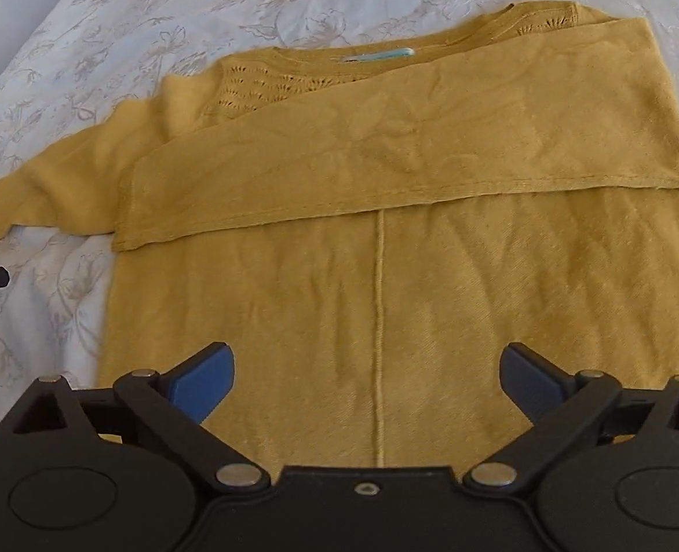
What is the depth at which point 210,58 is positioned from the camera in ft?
1.222

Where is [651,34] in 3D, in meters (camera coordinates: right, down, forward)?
(0.229, -0.175, 0.219)

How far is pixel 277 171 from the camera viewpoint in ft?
0.923

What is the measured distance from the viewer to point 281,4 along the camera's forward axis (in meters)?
0.371

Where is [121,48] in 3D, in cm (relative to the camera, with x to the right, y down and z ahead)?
(-29.6, -29.4, 46.2)

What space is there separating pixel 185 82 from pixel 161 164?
95 mm

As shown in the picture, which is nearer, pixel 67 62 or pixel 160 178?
pixel 160 178

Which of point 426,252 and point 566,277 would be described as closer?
point 566,277

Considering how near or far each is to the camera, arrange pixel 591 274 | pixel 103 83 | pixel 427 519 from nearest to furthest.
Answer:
pixel 427 519, pixel 591 274, pixel 103 83

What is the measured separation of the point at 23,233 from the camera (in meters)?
0.381

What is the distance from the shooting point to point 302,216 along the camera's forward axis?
0.849 ft

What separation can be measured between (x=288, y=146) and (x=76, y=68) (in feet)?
1.570

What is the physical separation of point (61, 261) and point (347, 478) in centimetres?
38.0

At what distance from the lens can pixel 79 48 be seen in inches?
21.85

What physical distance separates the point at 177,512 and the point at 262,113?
30.7 centimetres

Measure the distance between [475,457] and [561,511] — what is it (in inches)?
5.60

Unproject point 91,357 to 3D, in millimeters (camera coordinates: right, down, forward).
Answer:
(-183, 62, 277)

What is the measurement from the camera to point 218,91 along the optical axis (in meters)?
0.344

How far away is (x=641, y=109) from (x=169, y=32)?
48.8cm

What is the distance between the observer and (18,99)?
21.13 inches

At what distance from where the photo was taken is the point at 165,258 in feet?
0.950

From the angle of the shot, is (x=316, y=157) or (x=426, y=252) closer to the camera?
(x=426, y=252)

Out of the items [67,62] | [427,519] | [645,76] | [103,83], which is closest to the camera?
[427,519]
